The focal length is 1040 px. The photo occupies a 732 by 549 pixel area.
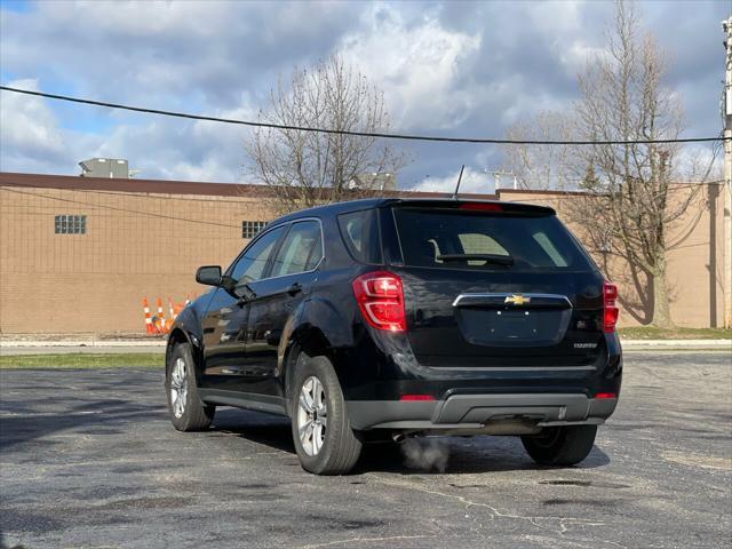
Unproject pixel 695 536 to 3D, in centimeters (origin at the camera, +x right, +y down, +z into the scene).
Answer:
(171, 136, 537)

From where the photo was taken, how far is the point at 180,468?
725 cm

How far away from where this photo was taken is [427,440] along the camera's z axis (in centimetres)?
859

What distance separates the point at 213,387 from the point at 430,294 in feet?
9.64

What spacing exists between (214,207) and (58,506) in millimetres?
35515

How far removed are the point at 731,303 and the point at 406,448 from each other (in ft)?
106

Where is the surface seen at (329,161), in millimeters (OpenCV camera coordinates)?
(-1246, -3897, 35906)

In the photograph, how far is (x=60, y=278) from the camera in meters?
38.9

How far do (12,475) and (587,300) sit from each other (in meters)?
4.02

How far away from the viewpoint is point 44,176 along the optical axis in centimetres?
3975

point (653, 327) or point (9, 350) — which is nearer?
point (9, 350)

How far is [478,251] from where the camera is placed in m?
6.89

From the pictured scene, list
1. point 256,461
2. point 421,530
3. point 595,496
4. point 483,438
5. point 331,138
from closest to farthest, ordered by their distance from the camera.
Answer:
point 421,530 < point 595,496 < point 256,461 < point 483,438 < point 331,138

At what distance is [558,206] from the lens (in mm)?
42625

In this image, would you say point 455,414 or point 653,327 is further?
point 653,327

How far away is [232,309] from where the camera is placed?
8.49m

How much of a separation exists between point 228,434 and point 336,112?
2775cm

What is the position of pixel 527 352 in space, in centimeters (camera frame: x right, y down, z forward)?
(102, 50, 656)

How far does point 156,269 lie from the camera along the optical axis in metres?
40.1

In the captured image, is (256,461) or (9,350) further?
(9,350)

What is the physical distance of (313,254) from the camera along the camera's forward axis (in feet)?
24.6

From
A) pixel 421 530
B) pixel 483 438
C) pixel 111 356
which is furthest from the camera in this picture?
pixel 111 356

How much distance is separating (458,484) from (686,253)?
124 feet
